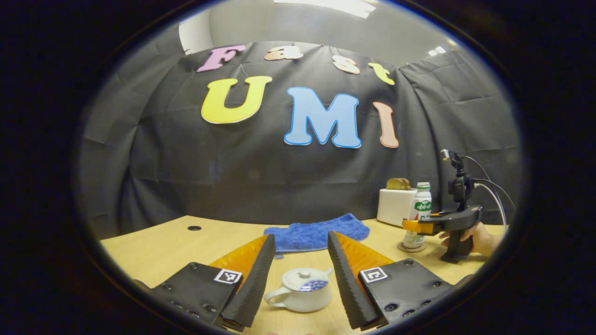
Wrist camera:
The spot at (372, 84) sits 73 cm from the camera.
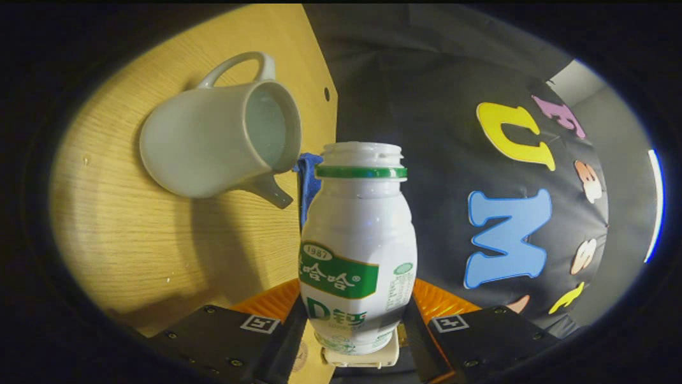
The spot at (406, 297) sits 9 cm from the camera.
